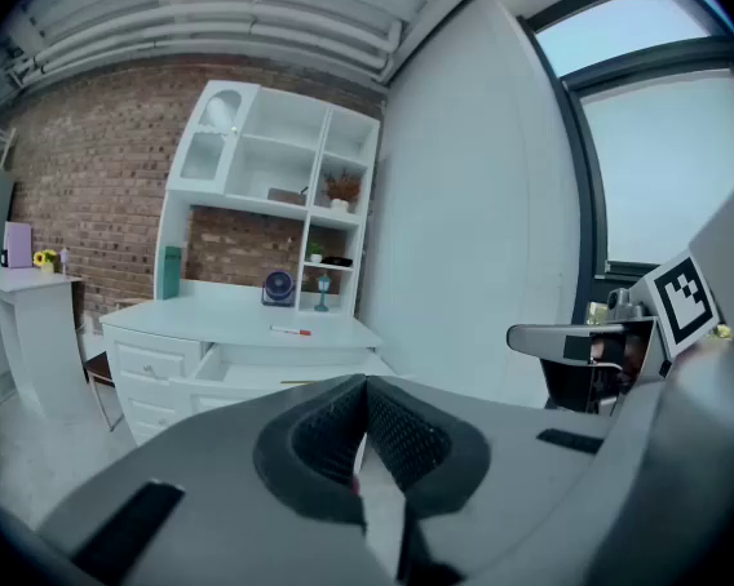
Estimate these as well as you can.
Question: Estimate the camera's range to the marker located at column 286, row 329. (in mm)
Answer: 653 millimetres

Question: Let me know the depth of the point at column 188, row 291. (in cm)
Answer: 85.6 centimetres

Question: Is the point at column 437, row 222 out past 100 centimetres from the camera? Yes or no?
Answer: no

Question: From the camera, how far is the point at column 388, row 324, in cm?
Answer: 106.0 centimetres

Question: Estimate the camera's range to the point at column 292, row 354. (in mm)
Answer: 653 millimetres

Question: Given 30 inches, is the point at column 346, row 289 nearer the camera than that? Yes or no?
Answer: no

